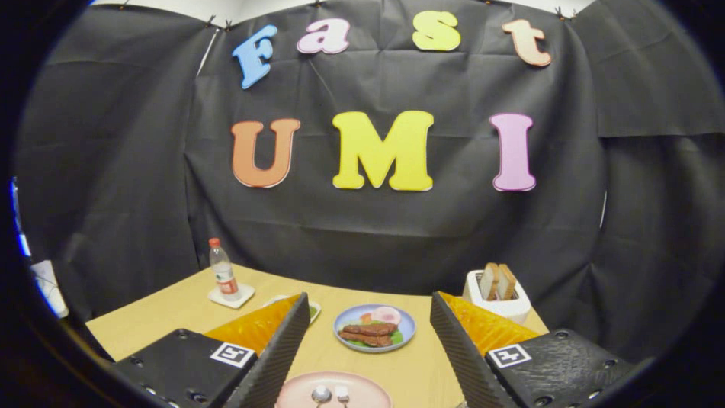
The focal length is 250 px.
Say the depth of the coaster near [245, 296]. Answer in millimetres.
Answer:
616 mm
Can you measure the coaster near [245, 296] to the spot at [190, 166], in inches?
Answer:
28.9 in
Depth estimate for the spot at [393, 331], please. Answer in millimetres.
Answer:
511 mm
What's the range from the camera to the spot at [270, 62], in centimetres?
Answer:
85.2 cm
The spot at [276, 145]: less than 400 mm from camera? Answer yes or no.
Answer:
no
